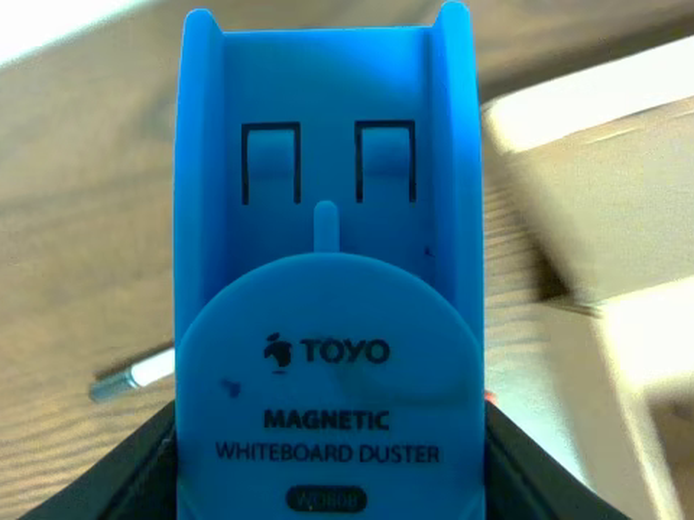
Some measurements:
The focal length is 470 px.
### Quick one: depth of the spot at pixel (x=684, y=367)?
31.6 centimetres

### Which sits further from the lens, the spot at pixel (x=660, y=187) or the spot at pixel (x=200, y=197)?
the spot at pixel (x=660, y=187)

### how far away is the spot at pixel (x=143, y=428) from the camera in this shot
7.6 centimetres

### Depth estimate for the spot at pixel (x=65, y=74), please.
34.7 centimetres

### What's the distance from my viewpoint to the spot at pixel (x=610, y=419)?
25.8 centimetres

### Find the real distance, not the image one, between the spot at pixel (x=106, y=204) and the spot at pixel (x=65, y=74).
10.7 centimetres

### Checking: how far is the spot at pixel (x=106, y=204) from my camera right now?
34.3 centimetres

